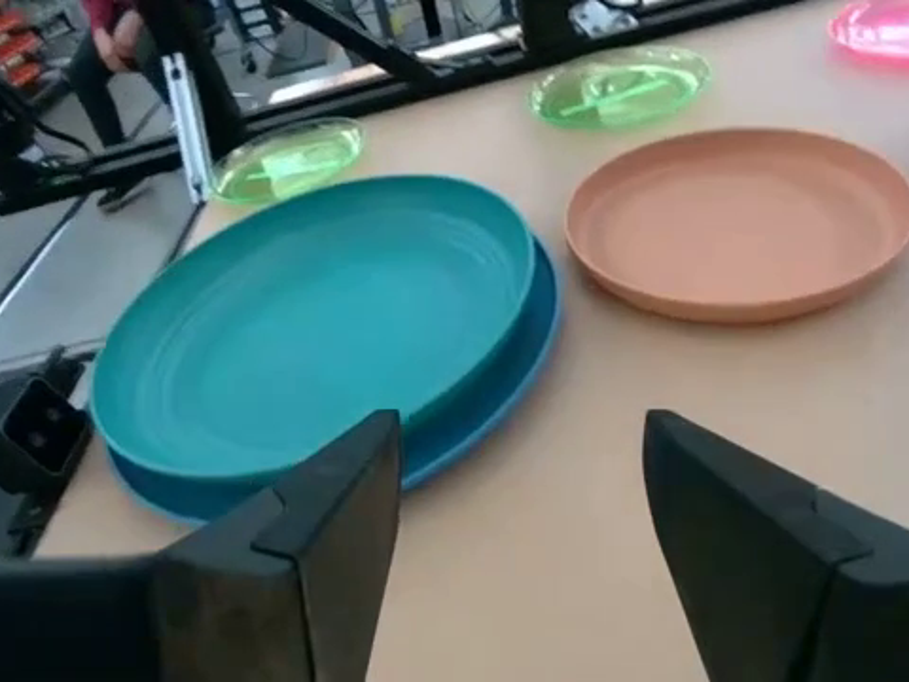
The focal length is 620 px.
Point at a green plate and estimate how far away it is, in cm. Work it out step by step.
Position in the image: (623, 88)
Edge pixels: (533, 108), (709, 69)
Size in pixels = sqrt((709 - 533)**2 + (108 - 69)**2) = 180 px
Physical size ~ 15.2 cm
Distance = focal length * physical size / size in pixels = 620 * 15.2 / 180 = 52.4 cm
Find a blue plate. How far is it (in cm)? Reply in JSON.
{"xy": [332, 313], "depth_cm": 37.0}
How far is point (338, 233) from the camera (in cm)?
41.7
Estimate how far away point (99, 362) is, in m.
0.325
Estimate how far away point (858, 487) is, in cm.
23.4
